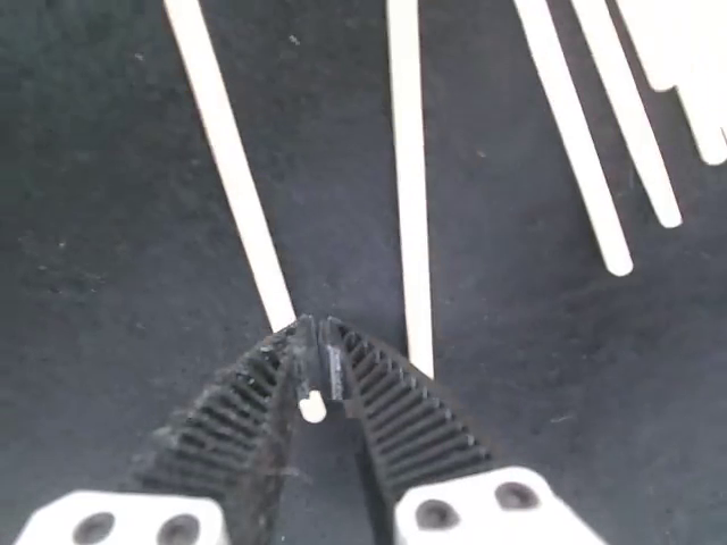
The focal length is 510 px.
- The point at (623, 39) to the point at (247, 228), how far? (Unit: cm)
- 10 cm
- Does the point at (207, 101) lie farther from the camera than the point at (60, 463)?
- no
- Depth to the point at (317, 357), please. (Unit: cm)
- 13 cm
